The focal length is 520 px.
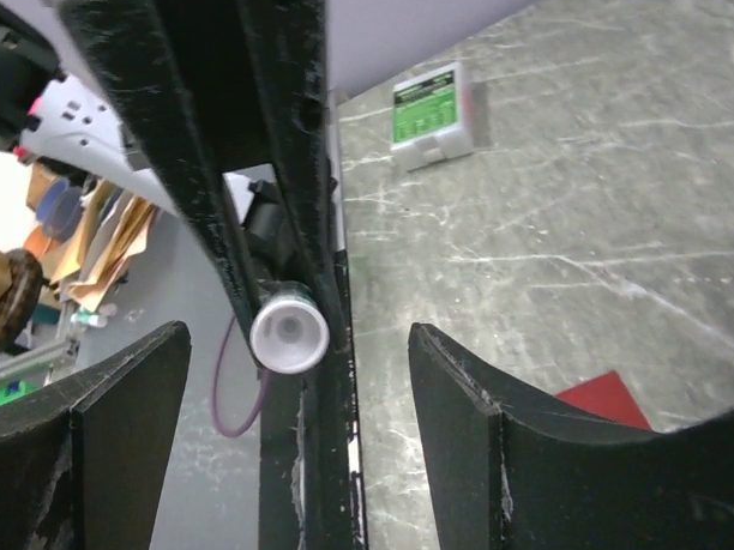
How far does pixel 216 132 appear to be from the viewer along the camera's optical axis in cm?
17.0

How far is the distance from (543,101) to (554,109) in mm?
18

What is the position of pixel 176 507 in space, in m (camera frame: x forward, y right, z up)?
(0.576, -0.217, -0.265)

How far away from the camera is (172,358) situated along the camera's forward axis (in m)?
0.130

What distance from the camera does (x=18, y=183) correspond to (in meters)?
2.745

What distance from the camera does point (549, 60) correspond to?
0.592 meters

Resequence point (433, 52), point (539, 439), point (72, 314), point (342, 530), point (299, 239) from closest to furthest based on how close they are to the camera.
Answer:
1. point (539, 439)
2. point (299, 239)
3. point (342, 530)
4. point (433, 52)
5. point (72, 314)

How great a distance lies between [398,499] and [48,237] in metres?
2.465

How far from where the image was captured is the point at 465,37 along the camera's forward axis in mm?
698

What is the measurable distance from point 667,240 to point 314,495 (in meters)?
0.386

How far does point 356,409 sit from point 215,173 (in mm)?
412

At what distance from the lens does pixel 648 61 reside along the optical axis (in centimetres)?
53.1

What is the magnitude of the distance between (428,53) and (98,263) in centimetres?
57.0

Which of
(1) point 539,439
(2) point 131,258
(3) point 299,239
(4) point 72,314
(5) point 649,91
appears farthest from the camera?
(4) point 72,314

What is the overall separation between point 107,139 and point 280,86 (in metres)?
0.348

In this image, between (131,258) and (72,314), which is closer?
(131,258)

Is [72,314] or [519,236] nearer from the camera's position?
[519,236]

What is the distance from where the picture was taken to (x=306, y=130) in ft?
0.468

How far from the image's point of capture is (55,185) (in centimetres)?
250.7

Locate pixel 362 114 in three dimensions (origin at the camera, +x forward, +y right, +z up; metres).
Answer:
(0.711, -0.007, 0.220)

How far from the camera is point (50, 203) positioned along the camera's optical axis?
2.415 meters

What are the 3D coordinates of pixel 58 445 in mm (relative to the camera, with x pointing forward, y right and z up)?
(72, -45, -25)

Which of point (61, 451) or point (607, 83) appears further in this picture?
point (607, 83)
